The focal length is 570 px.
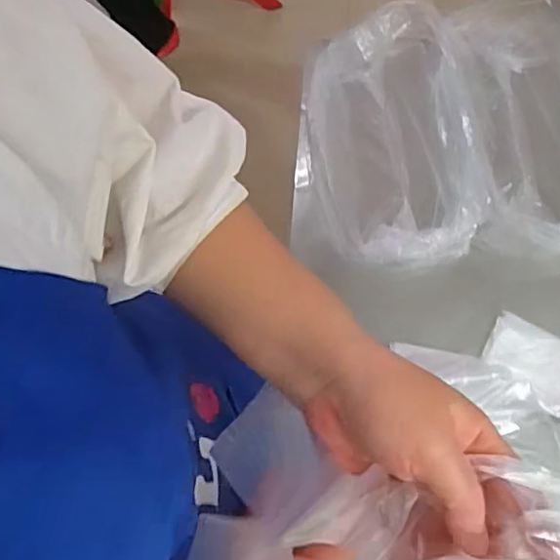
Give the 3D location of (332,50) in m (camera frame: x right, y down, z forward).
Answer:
(0.073, -0.318, 0.740)

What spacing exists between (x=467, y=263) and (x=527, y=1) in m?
0.34

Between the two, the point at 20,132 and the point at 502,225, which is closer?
the point at 20,132

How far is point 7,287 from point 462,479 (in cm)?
20.8

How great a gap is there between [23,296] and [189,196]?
134mm

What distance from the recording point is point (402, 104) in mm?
743

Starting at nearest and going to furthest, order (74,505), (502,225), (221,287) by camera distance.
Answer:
(74,505) → (221,287) → (502,225)

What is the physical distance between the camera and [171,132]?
0.35 m

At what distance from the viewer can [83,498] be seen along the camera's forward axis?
0.828 ft

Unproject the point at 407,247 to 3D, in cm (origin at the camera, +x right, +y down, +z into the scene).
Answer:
(13.8, -3.8, 59.0)

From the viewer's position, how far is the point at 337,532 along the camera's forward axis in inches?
12.07

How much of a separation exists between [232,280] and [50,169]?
11.3 cm

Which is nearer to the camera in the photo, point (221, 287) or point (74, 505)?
point (74, 505)

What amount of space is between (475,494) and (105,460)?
0.17 metres

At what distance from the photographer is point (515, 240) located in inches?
23.93

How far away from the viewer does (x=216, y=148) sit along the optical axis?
0.35m

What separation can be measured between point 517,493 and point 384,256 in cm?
36.1

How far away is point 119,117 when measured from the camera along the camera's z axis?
325 millimetres

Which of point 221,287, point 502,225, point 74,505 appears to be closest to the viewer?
point 74,505

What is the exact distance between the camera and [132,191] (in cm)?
35.5

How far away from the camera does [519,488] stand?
10.76 inches

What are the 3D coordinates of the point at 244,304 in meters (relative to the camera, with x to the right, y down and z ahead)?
(-0.016, 0.010, 0.338)
